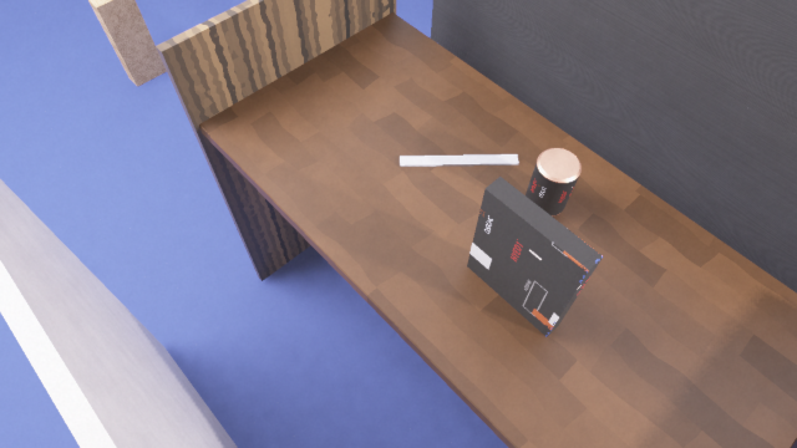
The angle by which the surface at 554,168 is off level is 0°.
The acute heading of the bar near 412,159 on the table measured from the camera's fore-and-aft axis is 88°.
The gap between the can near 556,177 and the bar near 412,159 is 56 mm.
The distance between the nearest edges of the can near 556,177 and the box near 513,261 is 136 mm.
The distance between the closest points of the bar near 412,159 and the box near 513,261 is 197 mm.
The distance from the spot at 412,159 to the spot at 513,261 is 337 mm.
